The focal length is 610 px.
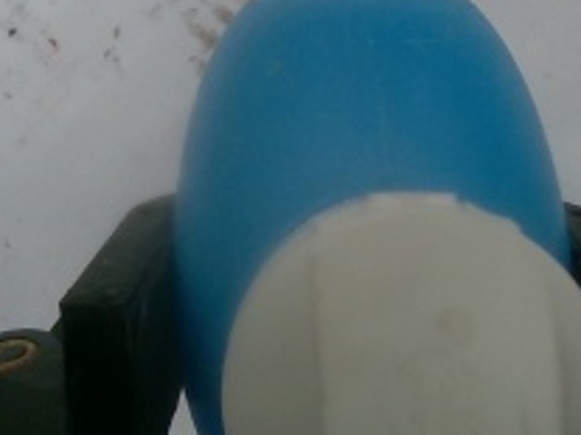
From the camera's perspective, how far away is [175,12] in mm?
238

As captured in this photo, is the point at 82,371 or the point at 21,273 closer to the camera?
the point at 82,371

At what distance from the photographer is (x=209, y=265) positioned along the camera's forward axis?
0.078 metres

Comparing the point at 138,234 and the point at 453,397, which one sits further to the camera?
the point at 138,234

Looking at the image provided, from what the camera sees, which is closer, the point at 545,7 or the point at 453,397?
the point at 453,397

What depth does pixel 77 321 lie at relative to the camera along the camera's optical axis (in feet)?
0.232

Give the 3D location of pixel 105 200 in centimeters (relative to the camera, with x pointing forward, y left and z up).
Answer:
(24.7, 7.5, 0.7)

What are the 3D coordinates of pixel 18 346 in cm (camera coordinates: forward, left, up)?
(7.1, 3.1, -1.5)

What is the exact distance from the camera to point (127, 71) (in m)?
0.241

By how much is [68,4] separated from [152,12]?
3.4 centimetres

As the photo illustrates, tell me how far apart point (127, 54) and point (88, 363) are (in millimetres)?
192

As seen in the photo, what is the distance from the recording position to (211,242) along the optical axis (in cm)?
7.8

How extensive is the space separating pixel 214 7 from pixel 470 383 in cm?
21.5

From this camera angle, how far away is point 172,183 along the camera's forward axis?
0.246 metres

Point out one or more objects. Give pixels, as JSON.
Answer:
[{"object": "blue bottle", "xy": [363, 96]}]

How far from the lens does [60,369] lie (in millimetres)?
67

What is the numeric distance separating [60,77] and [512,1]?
18.2 centimetres

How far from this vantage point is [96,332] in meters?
0.071
